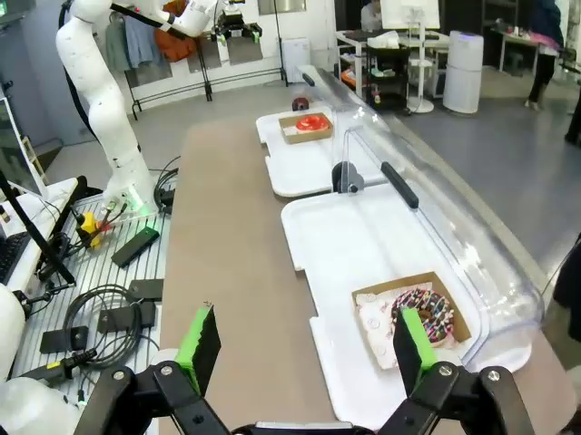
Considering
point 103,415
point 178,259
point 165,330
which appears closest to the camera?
point 103,415

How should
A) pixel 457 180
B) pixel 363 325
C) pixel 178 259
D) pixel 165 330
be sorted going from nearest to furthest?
pixel 363 325 < pixel 165 330 < pixel 178 259 < pixel 457 180

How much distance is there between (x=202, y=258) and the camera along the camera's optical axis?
61.3 centimetres

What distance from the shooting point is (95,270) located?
81.5cm

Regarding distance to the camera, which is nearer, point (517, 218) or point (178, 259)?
point (178, 259)

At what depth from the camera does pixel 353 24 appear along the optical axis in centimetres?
354.4

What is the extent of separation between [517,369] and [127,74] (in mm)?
4655

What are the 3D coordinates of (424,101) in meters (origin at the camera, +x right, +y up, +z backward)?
(1.440, 1.333, -3.201)

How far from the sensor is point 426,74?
315.7 centimetres

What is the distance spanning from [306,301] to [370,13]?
3421 millimetres

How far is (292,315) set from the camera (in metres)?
0.499

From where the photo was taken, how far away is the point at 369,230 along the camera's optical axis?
2.001 ft

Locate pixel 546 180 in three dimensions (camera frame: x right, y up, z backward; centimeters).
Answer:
(205.6, 35.6, -206.7)

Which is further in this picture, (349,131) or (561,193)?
(561,193)

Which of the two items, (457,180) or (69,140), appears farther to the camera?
(69,140)

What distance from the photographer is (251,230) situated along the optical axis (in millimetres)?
657

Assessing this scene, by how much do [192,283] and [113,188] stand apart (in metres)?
0.579

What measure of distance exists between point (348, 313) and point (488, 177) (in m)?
2.242

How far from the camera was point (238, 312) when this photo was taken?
0.513m

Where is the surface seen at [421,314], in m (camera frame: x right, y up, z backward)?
(0.186, -0.127, -0.435)

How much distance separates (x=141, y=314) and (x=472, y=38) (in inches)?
131.43

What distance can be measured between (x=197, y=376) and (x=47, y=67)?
4.690 m

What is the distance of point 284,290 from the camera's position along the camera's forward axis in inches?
21.16
